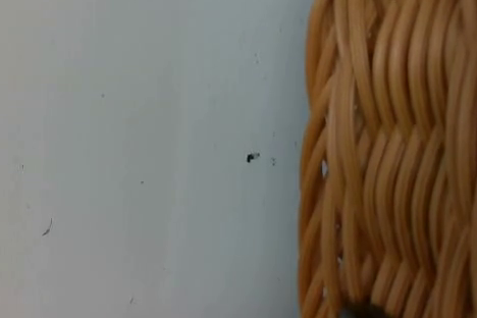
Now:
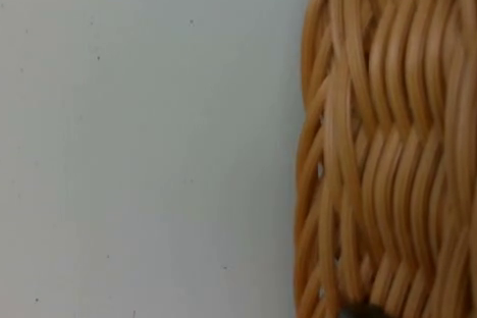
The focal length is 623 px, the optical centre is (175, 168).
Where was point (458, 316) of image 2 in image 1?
on the gripper
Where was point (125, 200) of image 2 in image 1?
[39, 112]
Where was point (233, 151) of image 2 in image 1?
[148, 69]
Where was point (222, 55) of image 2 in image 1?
out of view
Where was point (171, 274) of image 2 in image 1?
[88, 186]
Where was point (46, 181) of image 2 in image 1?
out of view
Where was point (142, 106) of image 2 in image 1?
[53, 20]
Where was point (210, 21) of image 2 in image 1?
out of view
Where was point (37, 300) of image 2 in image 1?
out of view
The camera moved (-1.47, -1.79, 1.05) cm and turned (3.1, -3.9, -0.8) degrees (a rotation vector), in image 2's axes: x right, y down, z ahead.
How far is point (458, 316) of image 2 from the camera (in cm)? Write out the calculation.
Match in image 1: it moves with the camera, so can't triangulate
Depth ≈ 10.8 cm
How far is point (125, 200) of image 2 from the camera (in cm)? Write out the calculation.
Match in image 1: (39, 112)
Lens distortion: small
With the camera's turn undone = (39, 112) rotated by (-3.1, 3.9, 0.8) degrees = (84, 145)
Parallax in y = 145 - 200 = -55 px
Pixels from centre = 145 - 168 = -23 px
Depth = (focal length × move down - pixels from centre × move ahead) / parallax = (623 × (-1.79) - (-23) × 1.05) / (-55) = (-1115.17 - (-24.15)) / (-55) = -1091.02 / (-55) = 19.8 cm
